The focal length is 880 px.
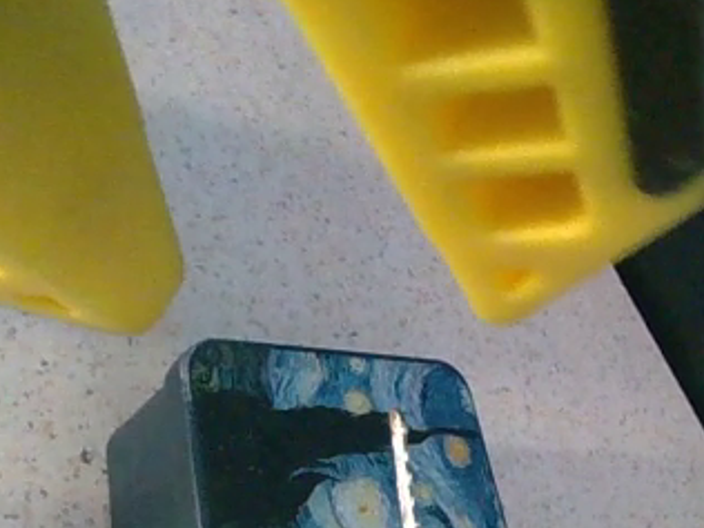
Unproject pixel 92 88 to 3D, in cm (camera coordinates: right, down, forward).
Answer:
(-3.2, -2.2, 11.2)

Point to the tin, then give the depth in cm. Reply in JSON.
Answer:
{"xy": [337, 495], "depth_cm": 29.6}

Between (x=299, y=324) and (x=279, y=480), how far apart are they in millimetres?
148

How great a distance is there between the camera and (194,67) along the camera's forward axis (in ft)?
1.572

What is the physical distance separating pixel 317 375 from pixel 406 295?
17.2cm

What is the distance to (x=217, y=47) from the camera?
499 mm

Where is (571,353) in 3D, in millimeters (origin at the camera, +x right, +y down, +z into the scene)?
(140, 57, 547)

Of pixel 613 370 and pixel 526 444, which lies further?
pixel 613 370

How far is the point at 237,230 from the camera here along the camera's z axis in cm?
43.7

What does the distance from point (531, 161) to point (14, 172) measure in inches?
2.44

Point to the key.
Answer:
(406, 495)

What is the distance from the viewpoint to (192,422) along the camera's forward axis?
0.918 feet

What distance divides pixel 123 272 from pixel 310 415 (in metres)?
0.198

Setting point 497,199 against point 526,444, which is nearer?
point 497,199

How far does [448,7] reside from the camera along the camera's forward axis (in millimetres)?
57

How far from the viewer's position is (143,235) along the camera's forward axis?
0.394 feet

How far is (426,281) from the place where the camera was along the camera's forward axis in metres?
0.499

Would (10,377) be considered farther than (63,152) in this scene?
Yes

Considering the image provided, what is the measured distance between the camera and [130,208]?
11.8 cm
